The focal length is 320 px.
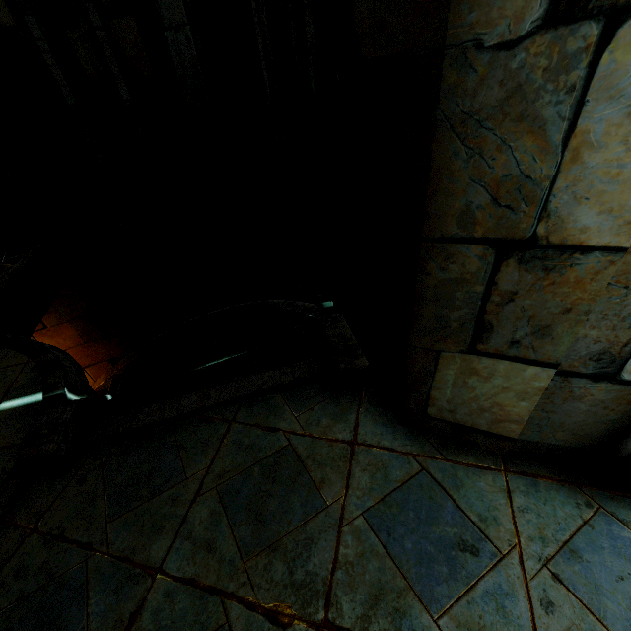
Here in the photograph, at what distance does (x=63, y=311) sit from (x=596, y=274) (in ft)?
26.5

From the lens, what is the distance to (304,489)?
200 centimetres

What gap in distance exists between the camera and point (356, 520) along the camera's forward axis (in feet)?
6.03

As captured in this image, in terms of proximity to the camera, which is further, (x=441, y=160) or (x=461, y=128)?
(x=441, y=160)

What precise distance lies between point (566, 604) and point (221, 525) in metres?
1.79

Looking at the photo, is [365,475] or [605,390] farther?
[365,475]

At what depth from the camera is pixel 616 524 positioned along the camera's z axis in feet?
5.57

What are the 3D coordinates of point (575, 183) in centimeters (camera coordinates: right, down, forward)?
(84, -43, 102)

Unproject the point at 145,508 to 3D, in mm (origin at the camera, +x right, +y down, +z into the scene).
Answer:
(-1082, 1227, 2008)

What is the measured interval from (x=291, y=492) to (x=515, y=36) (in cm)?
230

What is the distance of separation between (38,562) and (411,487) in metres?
2.24

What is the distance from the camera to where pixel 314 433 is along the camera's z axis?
2281mm

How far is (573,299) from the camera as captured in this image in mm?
1251

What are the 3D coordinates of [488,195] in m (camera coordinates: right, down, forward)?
(0.62, -0.43, 1.14)

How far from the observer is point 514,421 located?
180 cm

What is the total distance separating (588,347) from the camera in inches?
53.7

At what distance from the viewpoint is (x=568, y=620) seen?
1445mm

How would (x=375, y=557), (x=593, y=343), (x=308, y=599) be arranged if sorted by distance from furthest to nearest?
1. (x=375, y=557)
2. (x=308, y=599)
3. (x=593, y=343)

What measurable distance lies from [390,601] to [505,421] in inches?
43.9

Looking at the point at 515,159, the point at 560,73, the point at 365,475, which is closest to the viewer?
the point at 560,73

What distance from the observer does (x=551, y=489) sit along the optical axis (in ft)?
6.08

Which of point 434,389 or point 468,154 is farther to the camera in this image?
point 434,389

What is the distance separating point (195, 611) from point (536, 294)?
7.28ft
